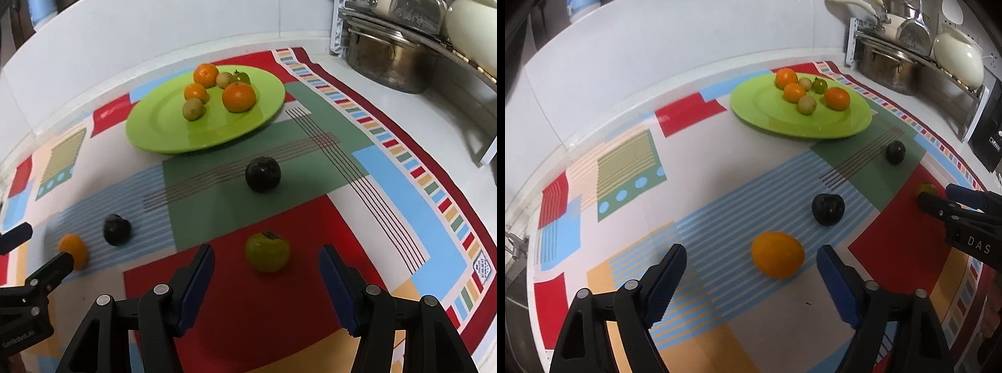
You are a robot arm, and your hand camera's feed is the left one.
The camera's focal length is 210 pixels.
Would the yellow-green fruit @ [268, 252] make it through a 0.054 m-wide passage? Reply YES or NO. YES
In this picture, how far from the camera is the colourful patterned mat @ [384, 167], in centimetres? 19.5 cm
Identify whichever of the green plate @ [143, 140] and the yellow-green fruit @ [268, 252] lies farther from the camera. The green plate
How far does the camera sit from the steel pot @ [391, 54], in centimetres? 26.1 cm
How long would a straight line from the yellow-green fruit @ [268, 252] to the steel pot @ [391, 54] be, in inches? 14.6 in
